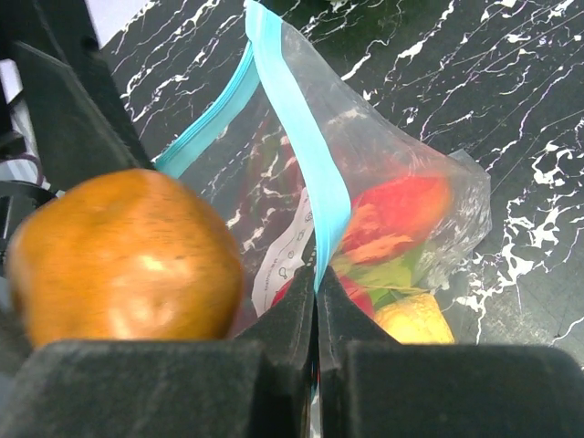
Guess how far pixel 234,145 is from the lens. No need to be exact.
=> 464mm
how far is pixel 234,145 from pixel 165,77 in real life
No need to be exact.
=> 165mm
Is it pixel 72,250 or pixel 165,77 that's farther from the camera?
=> Pixel 165,77
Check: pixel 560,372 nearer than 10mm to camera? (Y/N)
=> N
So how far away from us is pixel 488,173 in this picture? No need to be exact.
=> 350mm
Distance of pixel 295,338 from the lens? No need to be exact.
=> 82mm
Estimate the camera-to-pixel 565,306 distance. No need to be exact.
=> 298mm
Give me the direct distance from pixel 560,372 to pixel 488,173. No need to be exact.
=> 360mm
